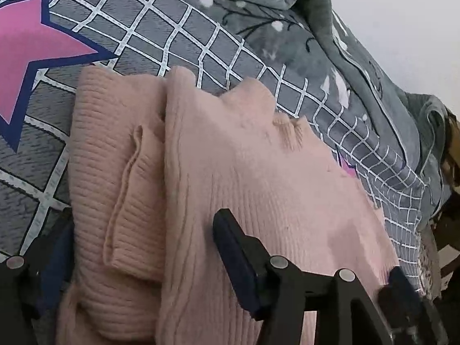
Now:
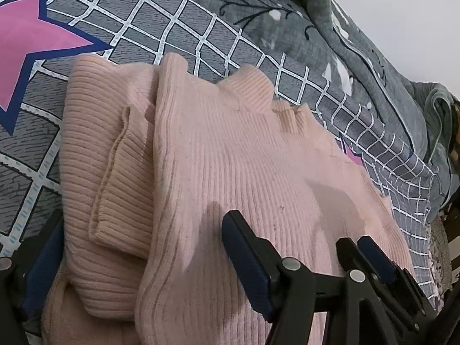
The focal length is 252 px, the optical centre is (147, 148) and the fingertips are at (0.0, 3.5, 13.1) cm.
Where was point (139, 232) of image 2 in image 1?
[154, 257]
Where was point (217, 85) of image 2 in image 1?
[221, 98]
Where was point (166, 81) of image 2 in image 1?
[175, 96]
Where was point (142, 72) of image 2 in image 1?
[150, 85]
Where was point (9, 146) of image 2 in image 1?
[14, 164]
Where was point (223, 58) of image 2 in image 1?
[225, 69]
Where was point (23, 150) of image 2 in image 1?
[28, 168]
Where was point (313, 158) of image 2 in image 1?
[311, 173]
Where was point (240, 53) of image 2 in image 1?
[241, 64]
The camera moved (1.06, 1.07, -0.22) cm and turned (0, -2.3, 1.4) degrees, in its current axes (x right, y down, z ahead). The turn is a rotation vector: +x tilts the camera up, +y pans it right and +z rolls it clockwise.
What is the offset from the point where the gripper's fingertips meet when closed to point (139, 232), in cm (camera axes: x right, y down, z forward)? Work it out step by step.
Match in image 1: (154, 257)
Lens distortion: small
Corrected for the turn = (154, 257) rotated by (0, 2.3, -1.4) degrees = (167, 257)
Disparity in x = 167 − 139 = 28 px
Pixels from centre = 167 − 147 = 20 px
Depth = (focal length × move right − pixels from centre × move ahead) / disparity = (252 × 1.06 − 20 × (-0.22)) / 28 = (267.12 − (-4.4)) / 28 = 271.52 / 28 = 9.7 cm
Right of the camera ≈ -0.3 cm
Down from the camera ≈ 3.4 cm
From the fingertips = (right, down, depth) − fingertips = (-0.3, 3.4, 9.7) − (0.0, 3.5, 13.1) = (-0.3, -0.1, -3.4) cm
Between the fingers? maybe
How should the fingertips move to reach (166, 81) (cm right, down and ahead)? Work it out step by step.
Match in image 1: (175, 96)
Lens distortion: small
Corrected for the turn = (175, 96) rotated by (0, 2.3, -1.4) degrees = (184, 95)
Disparity in x = 184 − 166 = 18 px
Pixels from centre = 184 − 147 = 37 px
Depth = (focal length × move right − pixels from centre × move ahead) / disparity = (252 × 1.06 − 37 × (-0.22)) / 18 = (267.12 − (-8.14)) / 18 = 275.26 / 18 = 15.3 cm
Right of the camera = (x − centre x) × depth / focal length = (166 − 147) × 15.3 / 252 = 1.2 cm
Down from the camera = (y − centre y) × depth / focal length = (81 − 148) × 15.3 / 252 = -4.1 cm
From the fingertips = (right, down, depth) − fingertips = (1.2, -4.1, 15.3) − (0.0, 3.5, 13.1) = (1.2, -7.6, 2.2) cm
Between the fingers? no
